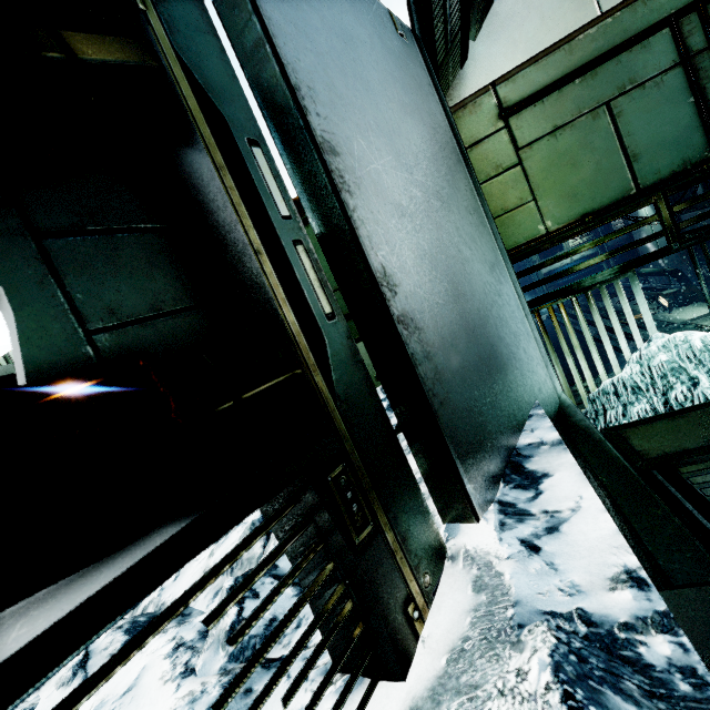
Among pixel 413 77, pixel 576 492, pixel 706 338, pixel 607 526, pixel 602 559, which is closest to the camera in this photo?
pixel 602 559

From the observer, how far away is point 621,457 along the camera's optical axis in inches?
66.8

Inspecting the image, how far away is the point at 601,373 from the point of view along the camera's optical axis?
14.1 ft

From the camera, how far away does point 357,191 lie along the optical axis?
1265 millimetres

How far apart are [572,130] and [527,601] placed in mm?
4609

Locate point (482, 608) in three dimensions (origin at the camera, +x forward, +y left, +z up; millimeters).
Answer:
(964, -345, -689)

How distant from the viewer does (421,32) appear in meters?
2.39

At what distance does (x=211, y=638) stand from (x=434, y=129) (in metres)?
2.83

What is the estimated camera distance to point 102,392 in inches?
25.8

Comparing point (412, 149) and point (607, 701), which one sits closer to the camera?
point (607, 701)

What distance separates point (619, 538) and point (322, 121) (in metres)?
1.59

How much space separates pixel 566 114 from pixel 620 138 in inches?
23.8

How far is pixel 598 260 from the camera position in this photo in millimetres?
4055

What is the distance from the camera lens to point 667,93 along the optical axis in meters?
3.54

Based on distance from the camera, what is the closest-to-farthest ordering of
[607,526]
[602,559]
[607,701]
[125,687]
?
[607,701] → [602,559] → [607,526] → [125,687]

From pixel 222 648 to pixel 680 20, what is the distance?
19.9 feet

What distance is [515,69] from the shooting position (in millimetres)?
3840

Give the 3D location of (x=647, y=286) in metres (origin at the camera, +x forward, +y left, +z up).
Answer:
(15.79, -13.00, 3.03)

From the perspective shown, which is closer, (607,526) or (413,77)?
(607,526)

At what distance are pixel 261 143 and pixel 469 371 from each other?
45.8 inches

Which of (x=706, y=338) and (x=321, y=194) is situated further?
(x=706, y=338)

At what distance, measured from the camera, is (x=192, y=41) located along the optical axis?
1000 mm

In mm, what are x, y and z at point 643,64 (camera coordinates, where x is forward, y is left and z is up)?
(3543, -2884, 2895)
